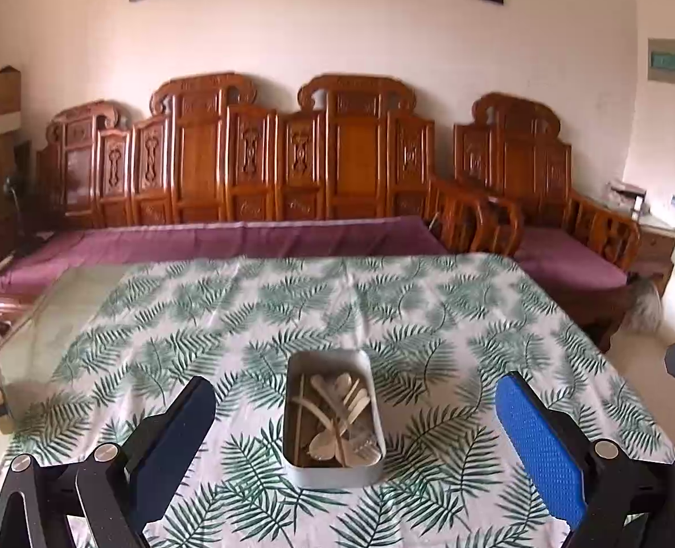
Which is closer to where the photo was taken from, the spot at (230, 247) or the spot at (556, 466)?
the spot at (556, 466)

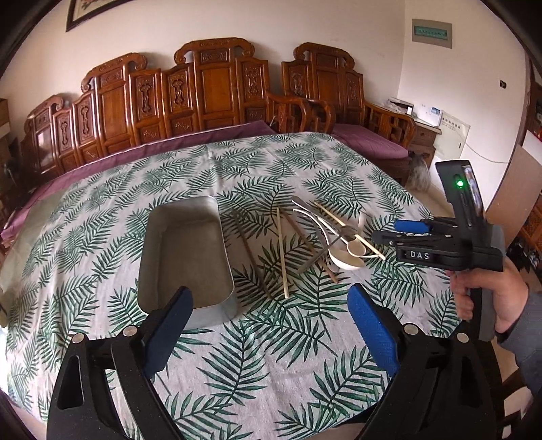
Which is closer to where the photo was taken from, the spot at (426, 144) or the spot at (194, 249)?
the spot at (194, 249)

